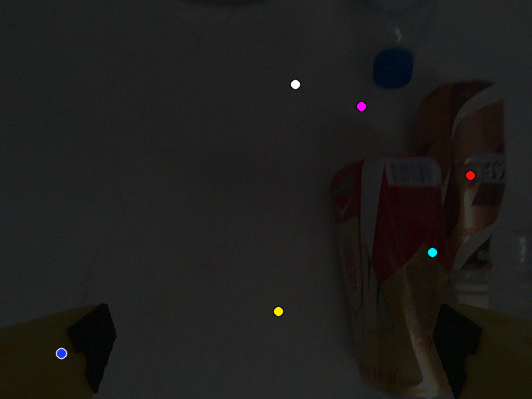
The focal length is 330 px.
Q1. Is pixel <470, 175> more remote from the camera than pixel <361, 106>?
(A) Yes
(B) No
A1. B

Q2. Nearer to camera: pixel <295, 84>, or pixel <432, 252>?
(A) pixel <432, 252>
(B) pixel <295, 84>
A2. A

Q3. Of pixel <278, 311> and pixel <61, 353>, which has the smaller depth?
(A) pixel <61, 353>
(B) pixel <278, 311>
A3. A

